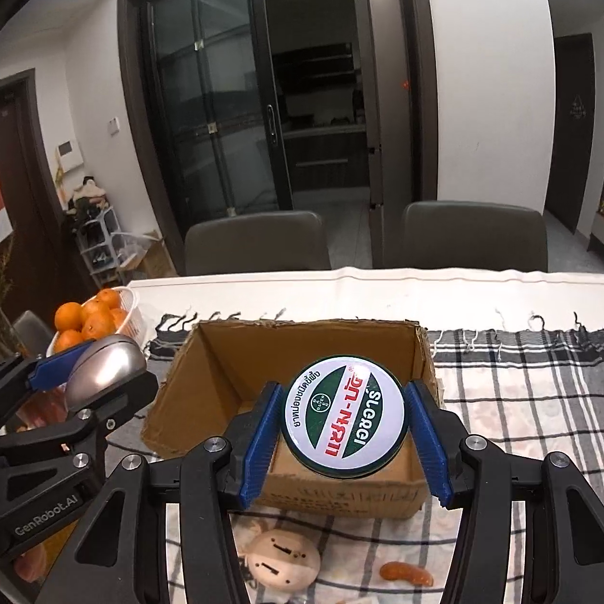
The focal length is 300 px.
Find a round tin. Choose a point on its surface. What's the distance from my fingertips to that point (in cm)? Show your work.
Where the fingertips would meet: at (346, 392), depth: about 12.9 cm
Round tin: at (344, 424), depth: about 10.0 cm
Forward = object depth - fingertip depth = 10.0 - 12.9 = -2.9 cm
Right of the fingertips: about -0.1 cm
Down from the fingertips: about 0.4 cm
Total distance = sqrt(forward^2 + right^2 + down^2) = sqrt((-2.9)^2 + (-0.1)^2 + 0.4^2) = 2.9 cm
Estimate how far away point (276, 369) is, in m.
0.320
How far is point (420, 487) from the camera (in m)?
0.157
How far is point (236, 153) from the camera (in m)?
1.319
